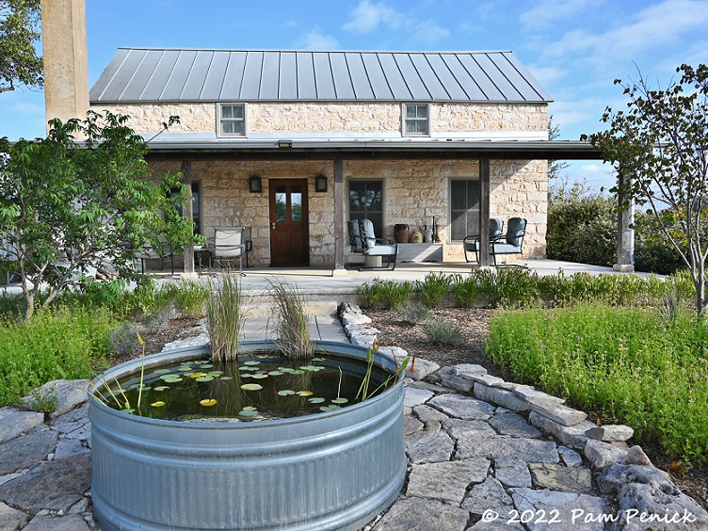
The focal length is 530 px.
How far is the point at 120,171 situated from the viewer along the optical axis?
4.89 meters

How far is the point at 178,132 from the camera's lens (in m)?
11.0

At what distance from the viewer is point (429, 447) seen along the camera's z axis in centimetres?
254

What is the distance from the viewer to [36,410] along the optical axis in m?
2.93

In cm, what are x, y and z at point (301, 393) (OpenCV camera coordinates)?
(-25, 62, 257)

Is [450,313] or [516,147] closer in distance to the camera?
[450,313]

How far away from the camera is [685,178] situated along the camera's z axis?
15.5 feet

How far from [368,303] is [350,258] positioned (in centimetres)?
490

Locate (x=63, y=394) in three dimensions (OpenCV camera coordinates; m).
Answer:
(-1.69, 0.75, 3.10)

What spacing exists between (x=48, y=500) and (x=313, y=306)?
13.4 ft

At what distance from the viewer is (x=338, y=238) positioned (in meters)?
8.36

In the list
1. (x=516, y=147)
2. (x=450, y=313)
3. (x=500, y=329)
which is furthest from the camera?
(x=516, y=147)

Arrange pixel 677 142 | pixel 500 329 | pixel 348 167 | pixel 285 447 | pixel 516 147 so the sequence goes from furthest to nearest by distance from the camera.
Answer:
pixel 348 167 > pixel 516 147 > pixel 677 142 > pixel 500 329 > pixel 285 447

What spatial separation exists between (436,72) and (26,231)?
10.2 meters

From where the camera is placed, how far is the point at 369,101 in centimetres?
1124

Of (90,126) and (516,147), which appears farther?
(516,147)

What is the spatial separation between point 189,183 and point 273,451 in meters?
7.50

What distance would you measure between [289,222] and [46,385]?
8208mm

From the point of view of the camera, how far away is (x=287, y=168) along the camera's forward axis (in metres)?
10.9

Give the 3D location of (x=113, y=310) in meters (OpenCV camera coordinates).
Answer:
(-2.40, 0.45, 5.32)

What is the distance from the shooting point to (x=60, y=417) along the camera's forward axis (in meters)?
2.97

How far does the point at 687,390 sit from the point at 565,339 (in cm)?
89

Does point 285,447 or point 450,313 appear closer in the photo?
point 285,447
